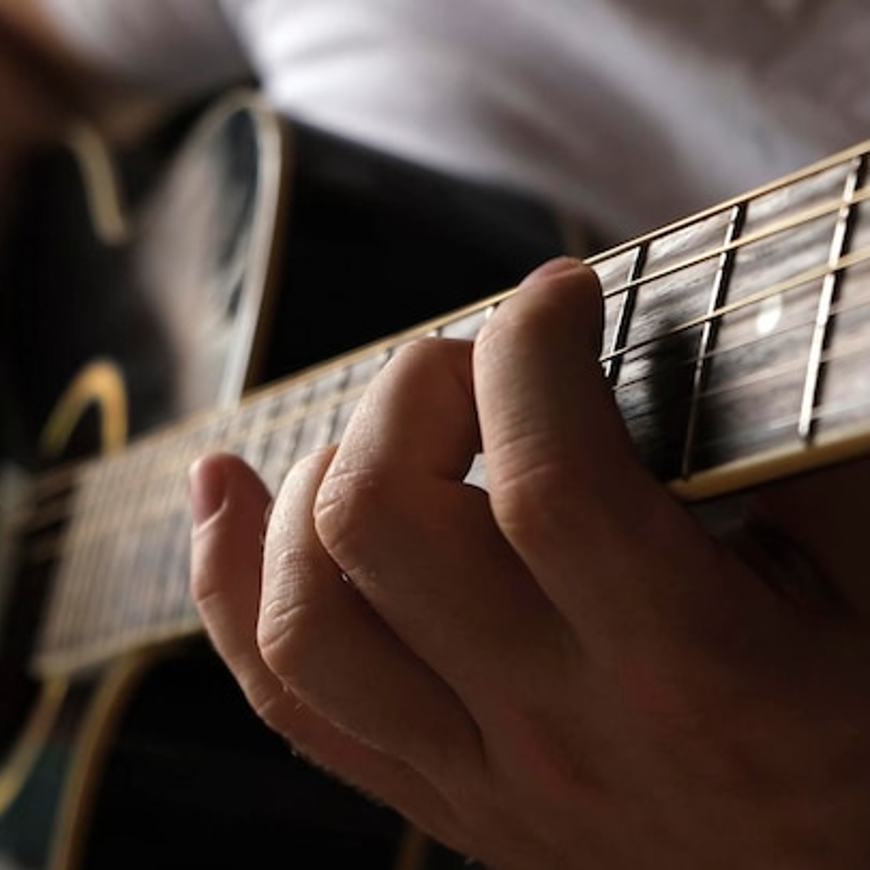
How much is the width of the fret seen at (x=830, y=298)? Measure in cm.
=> 0.2
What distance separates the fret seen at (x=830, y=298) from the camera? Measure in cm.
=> 35.2
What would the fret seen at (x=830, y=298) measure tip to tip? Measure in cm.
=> 4.3
